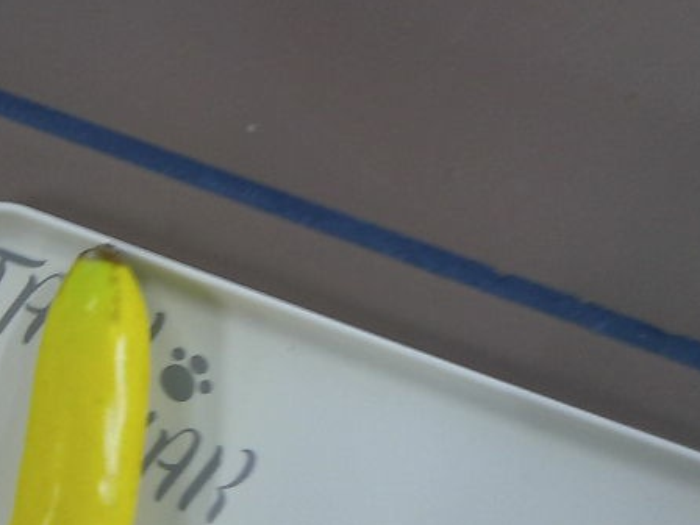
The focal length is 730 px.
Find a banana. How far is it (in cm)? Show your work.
Pixel: (78, 469)
Edge pixels: (30, 409), (142, 432)
Apparent size = sqrt((142 - 30)**2 + (432 - 409)**2) = 114 px
Real size ~ 3.7 cm
Depth = focal length * real size / apparent size = 730 * 3.7 / 114 = 23.7 cm
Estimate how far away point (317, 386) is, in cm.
26.8
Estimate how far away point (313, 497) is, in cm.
26.4
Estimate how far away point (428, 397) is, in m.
0.265
